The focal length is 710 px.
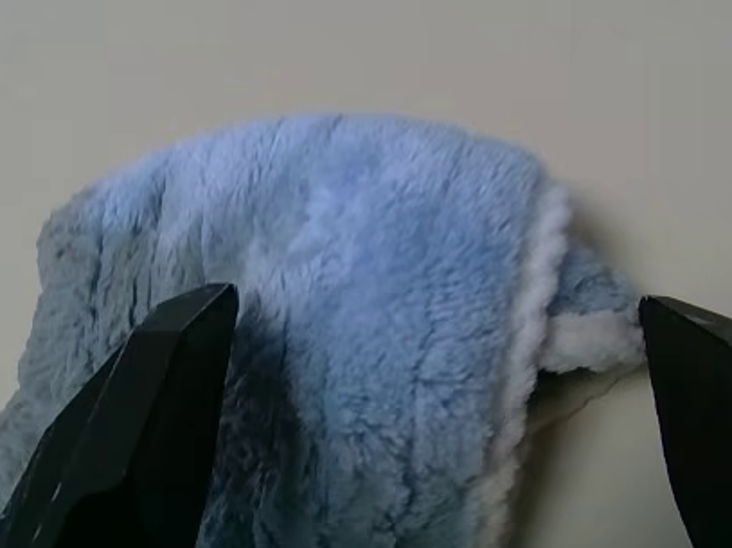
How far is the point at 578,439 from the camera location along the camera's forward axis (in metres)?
0.134

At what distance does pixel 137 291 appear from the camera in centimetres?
14.0

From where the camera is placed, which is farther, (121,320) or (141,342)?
(121,320)

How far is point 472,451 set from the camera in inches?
4.55

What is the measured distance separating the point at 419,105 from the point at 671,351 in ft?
0.302

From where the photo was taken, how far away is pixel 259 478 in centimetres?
12.4

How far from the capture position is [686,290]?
5.31 inches

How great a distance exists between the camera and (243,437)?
0.126 meters

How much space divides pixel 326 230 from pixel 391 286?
1.7 cm

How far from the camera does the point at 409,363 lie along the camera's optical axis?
0.118 meters

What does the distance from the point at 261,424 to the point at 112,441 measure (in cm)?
4.6

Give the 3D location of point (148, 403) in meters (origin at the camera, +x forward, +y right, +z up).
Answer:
(0.086, -0.026, -0.016)

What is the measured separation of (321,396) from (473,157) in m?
0.051

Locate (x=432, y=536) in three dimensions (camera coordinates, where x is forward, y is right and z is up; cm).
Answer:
(11.6, 1.1, -4.3)

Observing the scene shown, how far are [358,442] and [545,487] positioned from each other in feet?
0.131

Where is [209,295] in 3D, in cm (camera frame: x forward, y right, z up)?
(11.3, -2.5, -0.3)

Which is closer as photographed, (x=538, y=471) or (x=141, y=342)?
(x=141, y=342)

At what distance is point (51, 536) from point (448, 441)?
64 mm

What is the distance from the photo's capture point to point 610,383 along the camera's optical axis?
13.4cm

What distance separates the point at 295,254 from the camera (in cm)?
13.1
